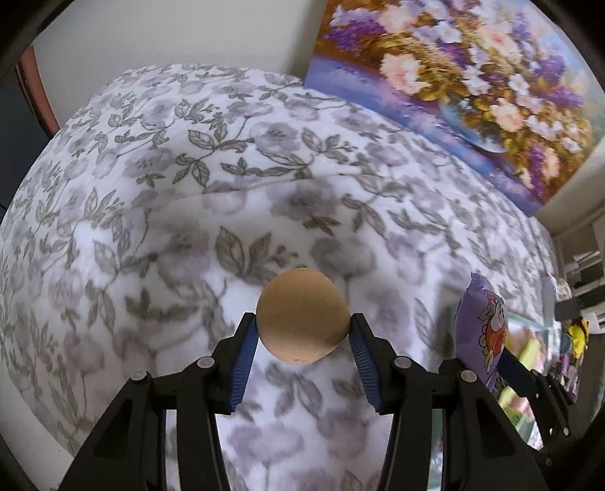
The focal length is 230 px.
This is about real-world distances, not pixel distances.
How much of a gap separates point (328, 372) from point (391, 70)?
1.417ft

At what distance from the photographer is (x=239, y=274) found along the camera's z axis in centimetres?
20.7

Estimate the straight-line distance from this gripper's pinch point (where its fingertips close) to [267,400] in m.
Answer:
0.103

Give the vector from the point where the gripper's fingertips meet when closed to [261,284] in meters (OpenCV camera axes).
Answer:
(-0.036, -0.012, 0.077)

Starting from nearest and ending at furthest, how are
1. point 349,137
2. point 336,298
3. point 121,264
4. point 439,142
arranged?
point 336,298 → point 121,264 → point 349,137 → point 439,142

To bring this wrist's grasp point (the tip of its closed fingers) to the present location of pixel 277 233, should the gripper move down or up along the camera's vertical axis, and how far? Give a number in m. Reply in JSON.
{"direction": "up", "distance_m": 0.060}

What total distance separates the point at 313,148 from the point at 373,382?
10.87 inches

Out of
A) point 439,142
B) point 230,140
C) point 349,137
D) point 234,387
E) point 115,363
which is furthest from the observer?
point 439,142

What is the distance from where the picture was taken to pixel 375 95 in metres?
0.311

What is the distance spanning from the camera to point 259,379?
7.05 inches

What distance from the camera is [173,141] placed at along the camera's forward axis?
247 mm

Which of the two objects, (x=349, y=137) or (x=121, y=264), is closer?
(x=121, y=264)

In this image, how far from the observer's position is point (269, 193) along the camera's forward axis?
22.6cm

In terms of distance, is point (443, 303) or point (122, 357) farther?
point (443, 303)

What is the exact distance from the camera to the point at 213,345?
0.182 metres

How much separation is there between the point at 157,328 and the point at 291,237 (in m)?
0.157

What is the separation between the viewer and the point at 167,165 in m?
0.233

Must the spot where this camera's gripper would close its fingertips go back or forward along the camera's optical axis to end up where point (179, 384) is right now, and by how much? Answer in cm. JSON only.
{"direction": "back", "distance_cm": 7.0}

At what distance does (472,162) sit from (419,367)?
458 mm

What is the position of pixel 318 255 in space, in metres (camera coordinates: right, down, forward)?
(0.016, -0.004, 0.227)

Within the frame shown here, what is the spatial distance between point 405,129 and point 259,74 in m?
0.289

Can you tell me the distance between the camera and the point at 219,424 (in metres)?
0.157

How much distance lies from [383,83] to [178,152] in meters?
0.335

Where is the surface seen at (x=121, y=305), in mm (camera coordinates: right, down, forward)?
(-177, 45, 174)

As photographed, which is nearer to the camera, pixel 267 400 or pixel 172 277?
pixel 267 400

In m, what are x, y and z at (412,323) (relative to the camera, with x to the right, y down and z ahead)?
(0.118, 0.068, 0.220)

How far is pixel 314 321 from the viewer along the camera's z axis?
111 millimetres
